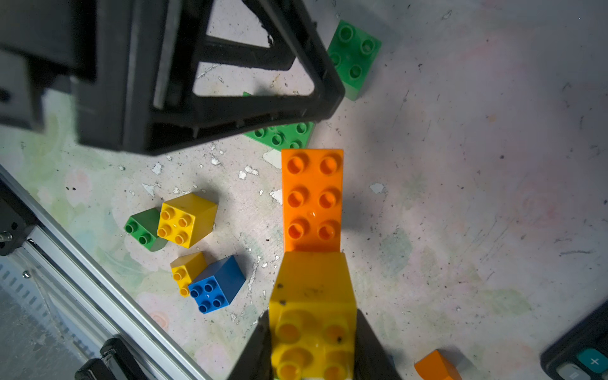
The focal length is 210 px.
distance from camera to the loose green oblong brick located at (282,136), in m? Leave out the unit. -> 0.183
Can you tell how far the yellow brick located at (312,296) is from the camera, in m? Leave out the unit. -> 0.078
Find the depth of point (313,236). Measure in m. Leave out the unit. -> 0.111
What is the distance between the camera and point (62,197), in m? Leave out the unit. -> 0.246
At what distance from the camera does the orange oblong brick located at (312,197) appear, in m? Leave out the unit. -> 0.108
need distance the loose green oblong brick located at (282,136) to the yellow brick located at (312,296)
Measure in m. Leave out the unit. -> 0.135
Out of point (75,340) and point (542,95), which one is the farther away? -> point (75,340)
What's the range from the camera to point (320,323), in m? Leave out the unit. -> 0.076
